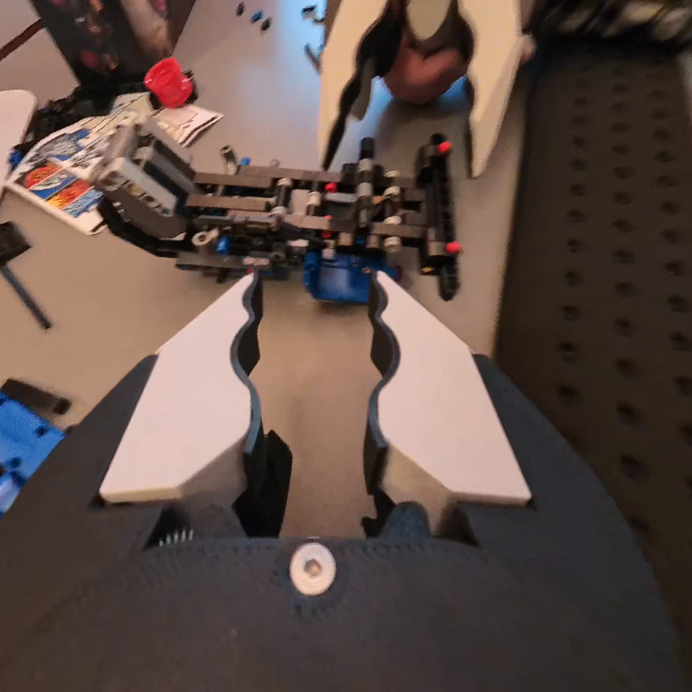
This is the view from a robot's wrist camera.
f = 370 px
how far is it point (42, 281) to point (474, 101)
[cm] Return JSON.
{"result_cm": 27.4}
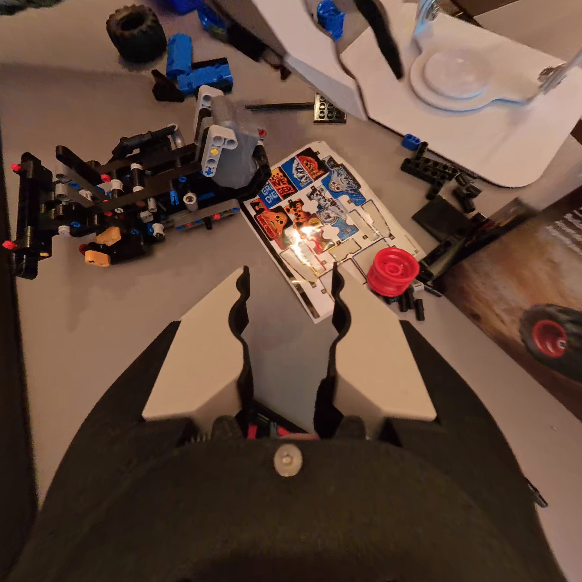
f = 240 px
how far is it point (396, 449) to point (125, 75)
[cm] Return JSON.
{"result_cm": 40.8}
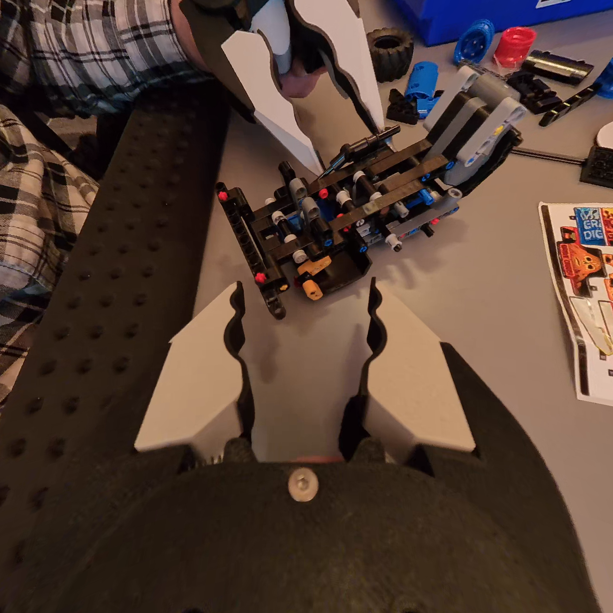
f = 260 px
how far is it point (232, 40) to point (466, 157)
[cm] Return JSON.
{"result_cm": 15.9}
